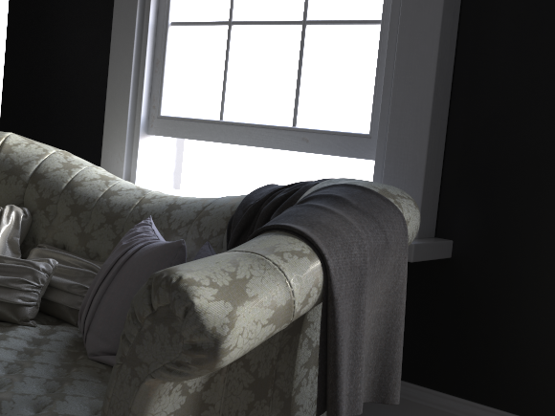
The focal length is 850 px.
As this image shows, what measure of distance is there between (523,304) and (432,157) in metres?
0.63

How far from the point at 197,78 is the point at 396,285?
2.08m

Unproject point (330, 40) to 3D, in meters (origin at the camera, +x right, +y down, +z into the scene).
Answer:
(0.22, -0.70, 3.55)

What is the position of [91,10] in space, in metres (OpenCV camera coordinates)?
(-1.01, -1.07, 4.55)

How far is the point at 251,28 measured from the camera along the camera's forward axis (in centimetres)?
381

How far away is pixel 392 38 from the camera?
3.27 meters

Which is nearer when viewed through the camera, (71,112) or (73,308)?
(73,308)

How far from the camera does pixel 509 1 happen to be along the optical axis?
10.1ft

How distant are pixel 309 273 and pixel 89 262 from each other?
160cm

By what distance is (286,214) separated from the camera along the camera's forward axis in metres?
2.17

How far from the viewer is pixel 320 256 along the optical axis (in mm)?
1975

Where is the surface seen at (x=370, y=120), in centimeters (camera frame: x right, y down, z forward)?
(37, -35, 340)

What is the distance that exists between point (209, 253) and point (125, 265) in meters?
0.28

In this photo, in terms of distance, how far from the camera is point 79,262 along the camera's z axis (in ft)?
11.0

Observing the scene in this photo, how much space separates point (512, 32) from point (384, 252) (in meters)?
1.31

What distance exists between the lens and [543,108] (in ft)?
9.90

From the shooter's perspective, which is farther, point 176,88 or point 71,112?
point 71,112

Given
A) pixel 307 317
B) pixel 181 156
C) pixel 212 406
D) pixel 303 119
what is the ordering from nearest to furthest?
pixel 212 406 → pixel 307 317 → pixel 303 119 → pixel 181 156

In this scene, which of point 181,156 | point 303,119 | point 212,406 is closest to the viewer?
point 212,406

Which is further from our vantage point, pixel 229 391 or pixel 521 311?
pixel 521 311

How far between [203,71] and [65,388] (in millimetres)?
1933

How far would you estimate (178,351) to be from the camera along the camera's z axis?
5.88 ft

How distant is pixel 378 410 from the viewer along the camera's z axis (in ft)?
11.3
